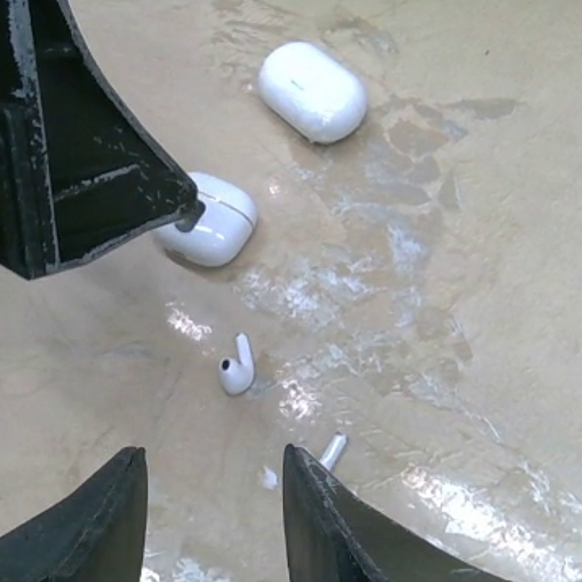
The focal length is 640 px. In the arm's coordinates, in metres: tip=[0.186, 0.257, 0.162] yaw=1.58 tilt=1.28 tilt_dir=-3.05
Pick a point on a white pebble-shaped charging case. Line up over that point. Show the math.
White pebble-shaped charging case: pixel (304, 85)
Spot straight below the gripper: (306, 549)
Gap right in the image ~ 0.017 m
Gap up in the image ~ 0.230 m
Image right, in the arm's axes = (cos(yaw), sin(yaw)) = (cos(1.58), sin(1.58)) = (-0.009, 1.000)
Image up, in the arm's axes = (-sin(yaw), cos(yaw)) = (-1.000, -0.009)
Move = gap right * image right + gap up * image up = 0.017 * (-0.009, 1.000) + 0.230 * (-1.000, -0.009) = (-0.230, 0.015) m
Target = tip + move = (0.186, 0.257) + (-0.230, 0.015) = (-0.044, 0.272) m
Distance to move = sqrt((-0.230)**2 + 0.015**2) = 0.230 m
Already lined up (within 0.02 m)? 0.230 >= 0.02, so no
